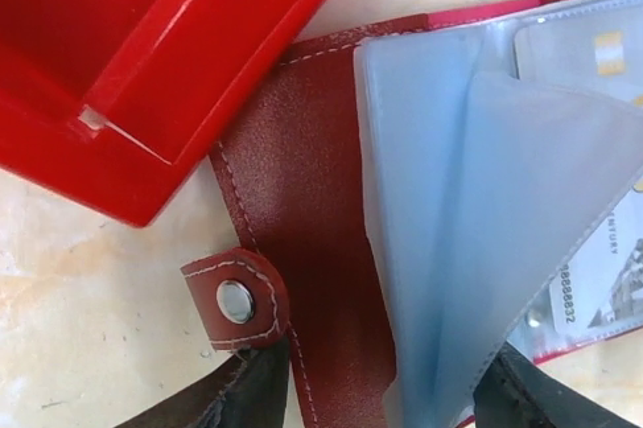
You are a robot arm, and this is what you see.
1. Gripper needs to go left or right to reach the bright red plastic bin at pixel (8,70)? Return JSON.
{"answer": "left"}
